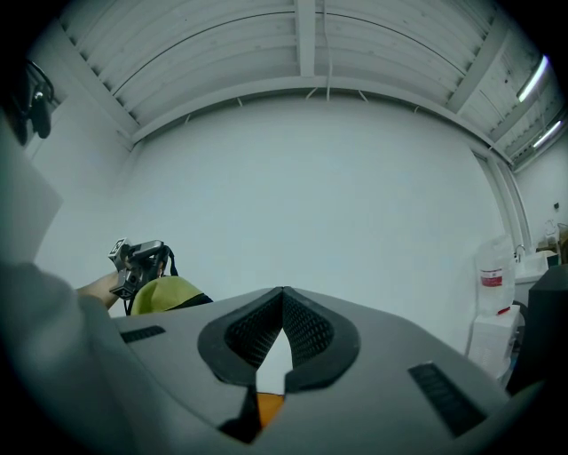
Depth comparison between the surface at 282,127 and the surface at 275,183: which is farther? The surface at 282,127
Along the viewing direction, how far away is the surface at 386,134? 708 mm
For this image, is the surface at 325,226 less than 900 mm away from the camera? Yep
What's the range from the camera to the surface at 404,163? 643 mm
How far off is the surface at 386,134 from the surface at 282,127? 735 mm
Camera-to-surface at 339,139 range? 709 mm
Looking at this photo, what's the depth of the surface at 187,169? 740 mm
